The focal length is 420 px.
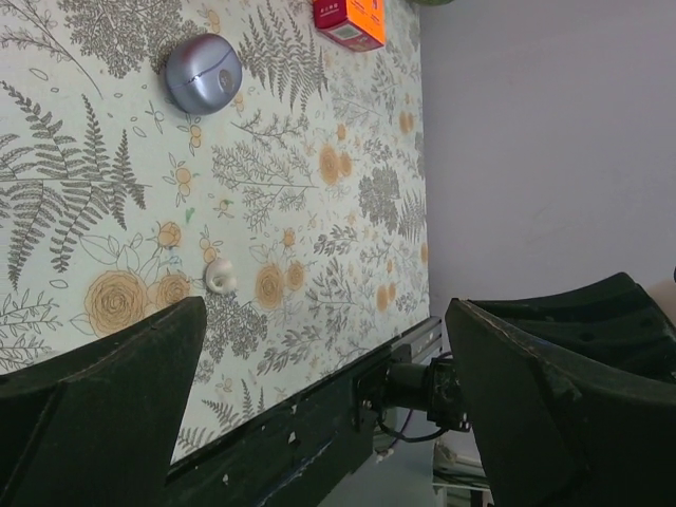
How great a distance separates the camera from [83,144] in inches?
9.06

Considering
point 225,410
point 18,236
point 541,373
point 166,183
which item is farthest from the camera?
point 225,410

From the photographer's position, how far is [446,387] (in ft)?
1.683

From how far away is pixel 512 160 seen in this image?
2.475 ft

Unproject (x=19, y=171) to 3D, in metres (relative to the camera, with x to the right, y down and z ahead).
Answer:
(-0.153, -0.042, 0.202)

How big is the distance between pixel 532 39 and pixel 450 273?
445 millimetres

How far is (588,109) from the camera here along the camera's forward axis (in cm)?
69.3

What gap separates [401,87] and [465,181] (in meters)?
0.225

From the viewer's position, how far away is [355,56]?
53.6 centimetres

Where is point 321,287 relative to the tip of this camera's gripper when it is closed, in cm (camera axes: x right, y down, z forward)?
(-0.7, 1.5, 30.2)

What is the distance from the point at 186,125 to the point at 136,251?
0.099 m

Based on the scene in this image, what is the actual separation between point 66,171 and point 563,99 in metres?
0.769

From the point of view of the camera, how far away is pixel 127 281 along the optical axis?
0.252 m

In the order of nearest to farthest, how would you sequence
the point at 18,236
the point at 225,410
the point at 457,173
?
the point at 18,236
the point at 225,410
the point at 457,173

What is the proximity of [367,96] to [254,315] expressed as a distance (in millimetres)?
361

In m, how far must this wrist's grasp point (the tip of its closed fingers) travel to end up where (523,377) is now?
0.073

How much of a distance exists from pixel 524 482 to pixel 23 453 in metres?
0.098

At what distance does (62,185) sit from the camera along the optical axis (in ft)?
0.722

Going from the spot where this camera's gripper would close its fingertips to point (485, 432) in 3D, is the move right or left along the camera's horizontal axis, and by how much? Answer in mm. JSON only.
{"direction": "right", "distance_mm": 45}

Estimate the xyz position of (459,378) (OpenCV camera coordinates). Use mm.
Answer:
(44, 41, 138)

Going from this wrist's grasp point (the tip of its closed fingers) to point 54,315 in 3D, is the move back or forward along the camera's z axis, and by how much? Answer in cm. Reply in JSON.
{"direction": "forward", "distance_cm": 6.6}

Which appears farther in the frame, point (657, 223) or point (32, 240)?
point (657, 223)

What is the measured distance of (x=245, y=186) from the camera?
1.139 feet

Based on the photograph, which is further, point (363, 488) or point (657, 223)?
point (657, 223)

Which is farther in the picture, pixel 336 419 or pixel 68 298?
pixel 336 419

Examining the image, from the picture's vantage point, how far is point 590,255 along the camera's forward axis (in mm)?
704

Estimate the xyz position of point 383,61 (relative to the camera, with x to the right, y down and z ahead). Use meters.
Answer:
(0.082, -0.295, 0.623)
